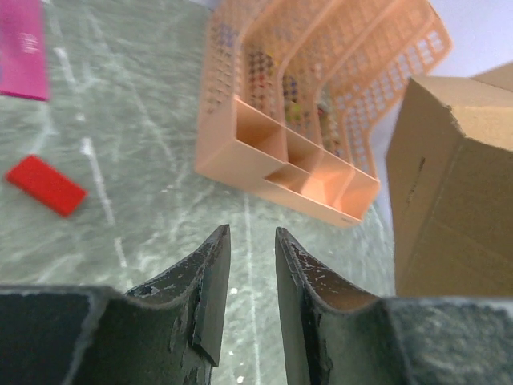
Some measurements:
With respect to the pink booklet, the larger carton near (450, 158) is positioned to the right in the frame.
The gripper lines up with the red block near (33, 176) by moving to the left.
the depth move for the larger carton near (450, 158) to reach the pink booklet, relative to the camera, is farther
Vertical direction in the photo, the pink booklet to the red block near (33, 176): down.
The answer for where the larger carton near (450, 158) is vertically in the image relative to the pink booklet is down.
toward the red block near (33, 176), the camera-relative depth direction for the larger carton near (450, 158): farther
